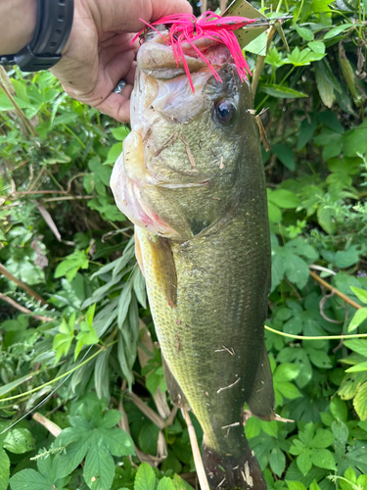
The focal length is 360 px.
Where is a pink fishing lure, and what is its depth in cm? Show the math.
Pixel: (204, 30)
Endpoints: (140, 20), (240, 47)
Apparent size = √((240 − 140)² + (47 − 20)²) = 104 px
Actual size ≈ 7.5 cm
Depth = focal length × actual size / apparent size = 360 × 7.5 / 104 = 26.0 cm
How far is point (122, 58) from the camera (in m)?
0.366
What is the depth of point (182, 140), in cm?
27.6
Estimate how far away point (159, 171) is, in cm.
28.5
